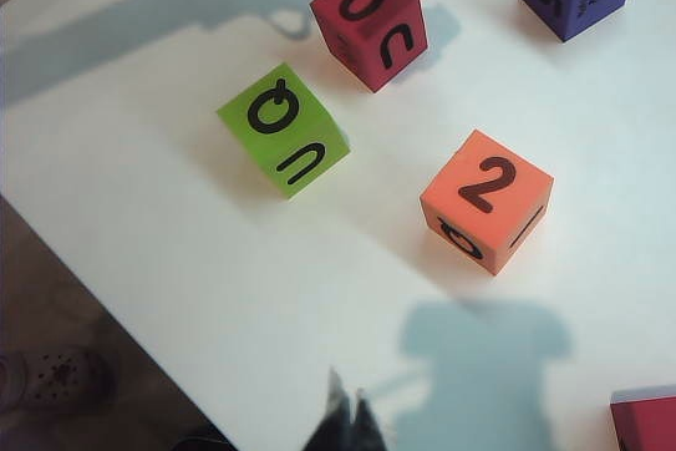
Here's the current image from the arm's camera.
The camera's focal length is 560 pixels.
> If this shot were printed on clear film and looked at from the front, would the red cube located at (367, 14) appear on the left or right of the orange block located at (487, 199)?
A. left B. right
A
> If this photo were placed immediately to the left of another photo, would the orange block located at (487, 199) be closer to the join than to this photo's outer edge?
A. no B. yes
B
> If you crop this photo a little at a time from the top edge, which of the red cube located at (367, 14) or the orange block located at (487, 199) gets cut off first?
A. the orange block B. the red cube
B
> Should a hand pushing the lime-green block located at (276, 118) toward the gripper rest on its right side, camera's view?
A. yes B. no
B
> Reading the photo row by row from the top, which of the orange block located at (487, 199) or the red cube located at (367, 14) would you reach first?
A. the red cube B. the orange block
A
